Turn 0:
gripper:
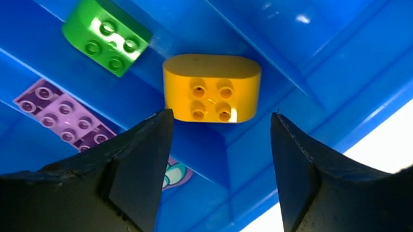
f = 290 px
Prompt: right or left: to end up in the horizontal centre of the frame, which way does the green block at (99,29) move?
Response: right

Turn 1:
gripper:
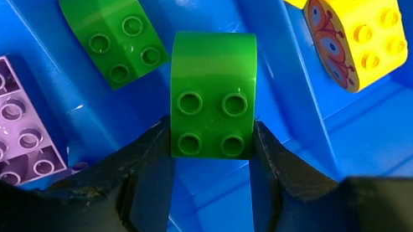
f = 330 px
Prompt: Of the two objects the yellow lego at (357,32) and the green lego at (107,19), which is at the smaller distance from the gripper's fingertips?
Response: green lego

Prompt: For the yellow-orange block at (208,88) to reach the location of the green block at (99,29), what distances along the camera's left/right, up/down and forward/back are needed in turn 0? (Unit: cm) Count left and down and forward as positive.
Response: 6.3, -3.5, -0.4

